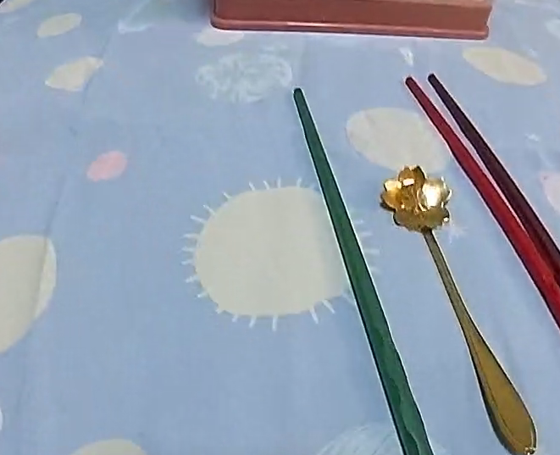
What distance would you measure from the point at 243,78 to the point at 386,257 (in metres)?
0.14

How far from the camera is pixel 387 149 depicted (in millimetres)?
230

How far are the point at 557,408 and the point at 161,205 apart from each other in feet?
0.54

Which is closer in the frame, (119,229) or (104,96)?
(119,229)

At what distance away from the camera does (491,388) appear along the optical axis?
147 mm

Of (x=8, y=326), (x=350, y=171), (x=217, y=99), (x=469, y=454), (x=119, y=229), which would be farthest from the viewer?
(x=217, y=99)

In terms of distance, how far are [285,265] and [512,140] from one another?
0.454ft

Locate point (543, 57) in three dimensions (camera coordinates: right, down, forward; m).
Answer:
(0.172, -0.125, 0.313)

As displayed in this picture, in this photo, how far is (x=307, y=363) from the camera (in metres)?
0.16

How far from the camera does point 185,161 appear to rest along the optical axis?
0.733 ft

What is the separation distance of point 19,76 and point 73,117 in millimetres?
76

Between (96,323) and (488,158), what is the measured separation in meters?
0.18

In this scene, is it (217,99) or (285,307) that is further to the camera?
(217,99)

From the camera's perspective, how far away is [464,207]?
0.21 meters

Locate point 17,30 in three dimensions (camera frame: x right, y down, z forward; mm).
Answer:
(-199, -154, 336)

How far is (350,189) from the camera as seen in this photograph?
8.32 inches

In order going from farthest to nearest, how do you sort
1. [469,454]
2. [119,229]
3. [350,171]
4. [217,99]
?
[217,99]
[350,171]
[119,229]
[469,454]

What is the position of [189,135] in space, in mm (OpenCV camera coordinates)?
(-42, -43, 236)

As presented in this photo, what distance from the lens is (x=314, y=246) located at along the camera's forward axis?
190mm

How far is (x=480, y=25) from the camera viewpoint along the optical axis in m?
0.32

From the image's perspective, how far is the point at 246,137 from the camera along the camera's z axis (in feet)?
0.77

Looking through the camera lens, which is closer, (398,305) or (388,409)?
(388,409)

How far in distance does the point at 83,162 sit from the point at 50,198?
0.080 ft
